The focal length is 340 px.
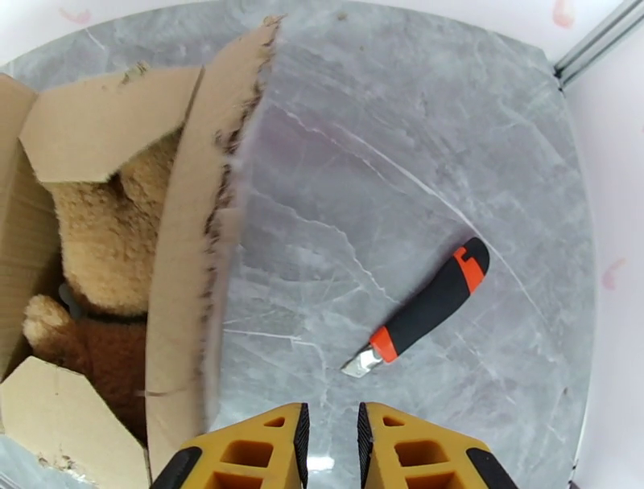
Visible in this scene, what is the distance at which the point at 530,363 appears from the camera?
1.041ft

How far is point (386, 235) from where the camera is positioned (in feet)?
1.040

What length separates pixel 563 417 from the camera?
314 mm

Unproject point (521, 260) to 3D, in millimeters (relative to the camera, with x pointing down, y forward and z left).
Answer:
(17, 333, -210)

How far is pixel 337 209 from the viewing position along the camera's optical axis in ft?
1.032

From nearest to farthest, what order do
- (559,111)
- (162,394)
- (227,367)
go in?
(162,394)
(227,367)
(559,111)

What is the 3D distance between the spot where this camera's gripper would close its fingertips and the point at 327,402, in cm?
21.8

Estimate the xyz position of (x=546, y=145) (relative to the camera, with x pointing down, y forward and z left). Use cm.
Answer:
(-13.2, 36.5, -28.3)

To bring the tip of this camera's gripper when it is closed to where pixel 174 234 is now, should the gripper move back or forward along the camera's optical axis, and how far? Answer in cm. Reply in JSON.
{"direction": "forward", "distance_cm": 4.3}

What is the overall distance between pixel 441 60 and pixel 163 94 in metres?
0.348

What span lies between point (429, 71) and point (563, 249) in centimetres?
27.2

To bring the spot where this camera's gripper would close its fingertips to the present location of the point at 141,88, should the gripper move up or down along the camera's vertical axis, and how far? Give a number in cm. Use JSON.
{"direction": "up", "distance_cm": 13.0}

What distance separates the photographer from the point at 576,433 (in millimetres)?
313

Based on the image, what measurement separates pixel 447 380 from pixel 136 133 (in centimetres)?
32.5

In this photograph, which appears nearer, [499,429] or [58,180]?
[58,180]

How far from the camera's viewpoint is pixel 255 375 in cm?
28.3

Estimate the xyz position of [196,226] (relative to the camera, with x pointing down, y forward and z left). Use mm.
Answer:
(-8, 129, 54)

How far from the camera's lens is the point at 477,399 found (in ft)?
0.997

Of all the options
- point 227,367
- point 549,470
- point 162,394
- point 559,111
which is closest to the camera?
point 162,394

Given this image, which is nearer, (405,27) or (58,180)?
(58,180)

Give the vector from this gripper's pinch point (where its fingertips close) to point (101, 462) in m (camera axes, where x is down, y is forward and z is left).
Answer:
(0.065, 0.024, 0.123)

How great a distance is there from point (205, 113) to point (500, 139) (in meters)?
0.344

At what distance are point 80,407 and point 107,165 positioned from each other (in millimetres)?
123

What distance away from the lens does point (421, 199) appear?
0.327m

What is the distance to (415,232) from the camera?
32.1cm

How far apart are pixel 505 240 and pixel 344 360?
21.2 cm

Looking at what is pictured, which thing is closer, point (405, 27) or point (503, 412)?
point (503, 412)
